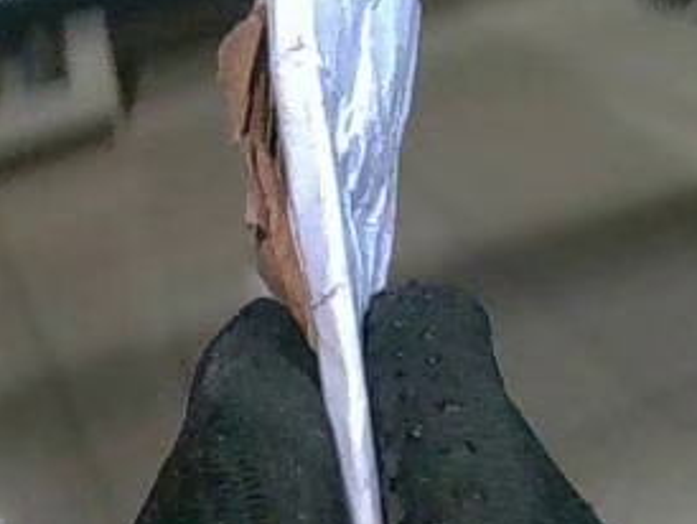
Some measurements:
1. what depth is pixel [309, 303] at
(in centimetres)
8.0 cm
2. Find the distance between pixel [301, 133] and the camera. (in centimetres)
8.6 cm
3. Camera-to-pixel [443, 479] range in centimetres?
6.6 cm
